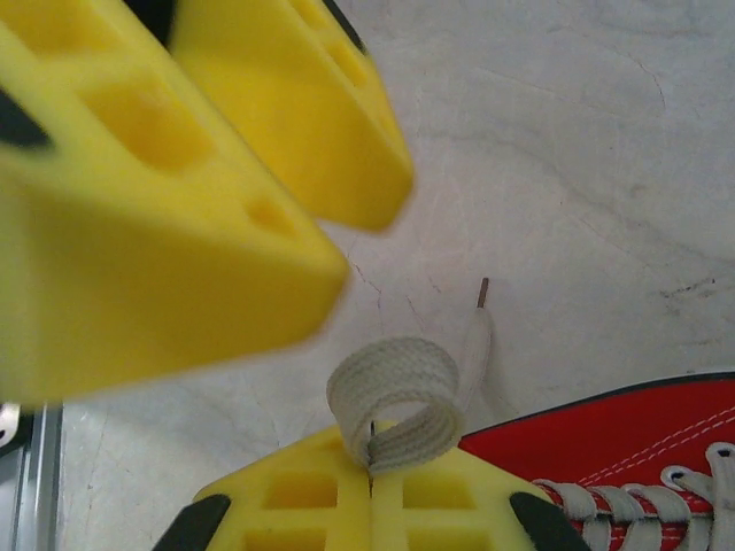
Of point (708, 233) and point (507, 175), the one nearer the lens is point (708, 233).
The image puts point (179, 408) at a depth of 27.2cm.
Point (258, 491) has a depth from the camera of 6.5cm.
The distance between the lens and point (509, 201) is 25.1cm.
